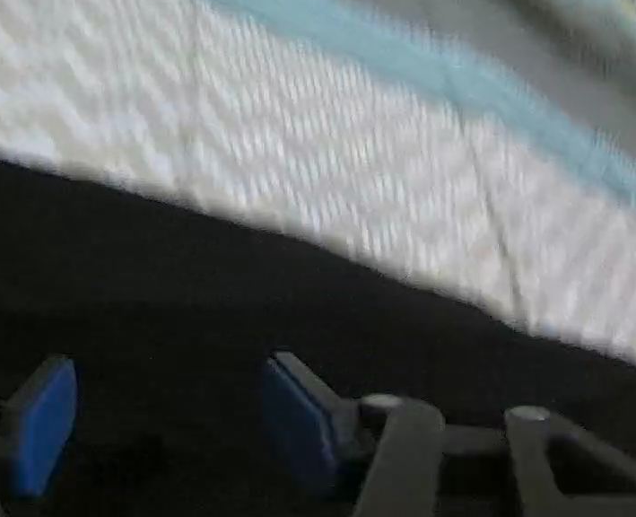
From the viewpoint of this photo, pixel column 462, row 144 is 0.46 m away.
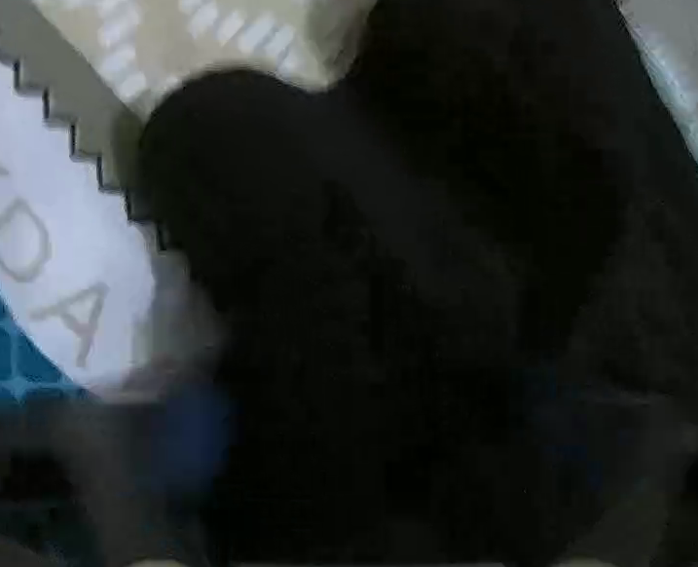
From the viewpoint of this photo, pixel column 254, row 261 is 0.15 m away.
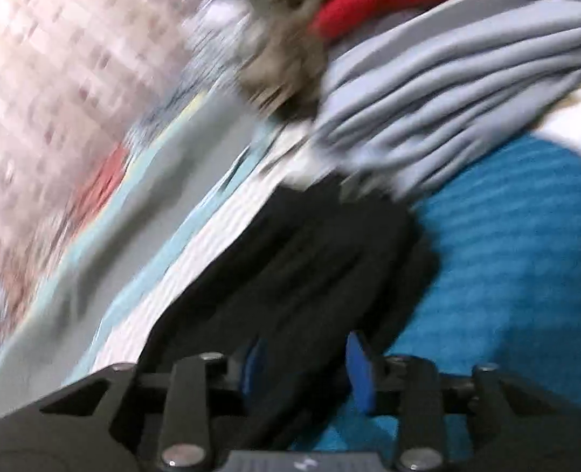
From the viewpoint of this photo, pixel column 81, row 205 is 1.03 m away.
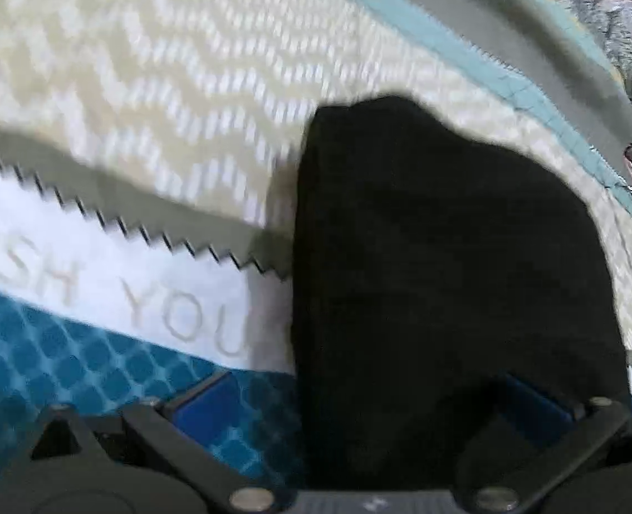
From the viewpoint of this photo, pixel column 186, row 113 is 0.18 m away.
